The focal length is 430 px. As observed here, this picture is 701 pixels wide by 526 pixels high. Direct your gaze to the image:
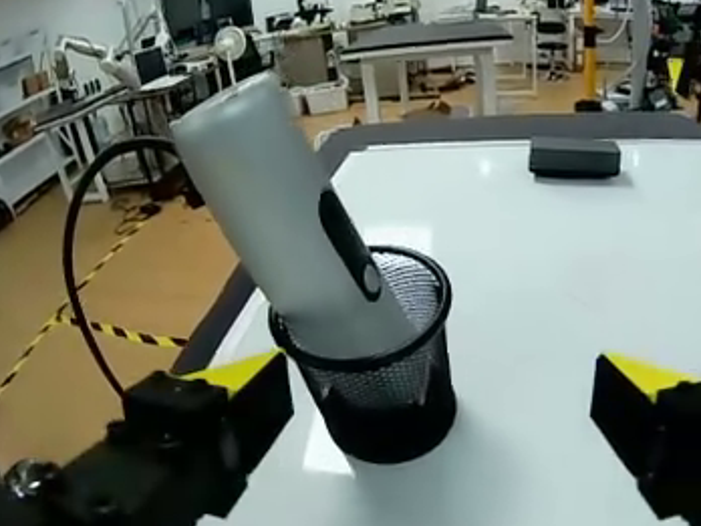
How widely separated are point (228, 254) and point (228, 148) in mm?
1935

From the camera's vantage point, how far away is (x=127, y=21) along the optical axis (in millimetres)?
2634

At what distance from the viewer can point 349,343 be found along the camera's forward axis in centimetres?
18.5

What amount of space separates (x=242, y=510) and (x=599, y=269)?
1.054 ft

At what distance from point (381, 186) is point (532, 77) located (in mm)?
3318

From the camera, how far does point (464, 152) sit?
22.03 inches

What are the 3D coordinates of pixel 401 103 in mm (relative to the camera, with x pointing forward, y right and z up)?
(2837, 337, 1115)

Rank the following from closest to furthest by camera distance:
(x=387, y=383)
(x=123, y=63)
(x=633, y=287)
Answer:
(x=387, y=383), (x=633, y=287), (x=123, y=63)

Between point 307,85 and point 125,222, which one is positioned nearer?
point 125,222

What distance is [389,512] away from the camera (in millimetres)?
199

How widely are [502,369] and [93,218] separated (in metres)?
3.26

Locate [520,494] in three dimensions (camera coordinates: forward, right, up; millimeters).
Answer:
(188, 81, -125)

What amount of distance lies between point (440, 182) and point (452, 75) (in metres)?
3.69

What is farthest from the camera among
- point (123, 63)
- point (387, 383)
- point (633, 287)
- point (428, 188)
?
point (123, 63)

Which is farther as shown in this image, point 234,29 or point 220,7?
point 220,7

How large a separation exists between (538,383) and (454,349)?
64mm

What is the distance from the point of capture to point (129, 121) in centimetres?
270.3

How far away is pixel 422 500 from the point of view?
0.20 meters

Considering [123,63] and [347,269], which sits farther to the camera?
[123,63]

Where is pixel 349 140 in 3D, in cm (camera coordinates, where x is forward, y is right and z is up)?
(70.1, -0.5, 20.6)

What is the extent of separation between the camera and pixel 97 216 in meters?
2.78

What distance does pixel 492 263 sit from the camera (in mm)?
353

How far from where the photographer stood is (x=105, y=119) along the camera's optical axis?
3.46 m
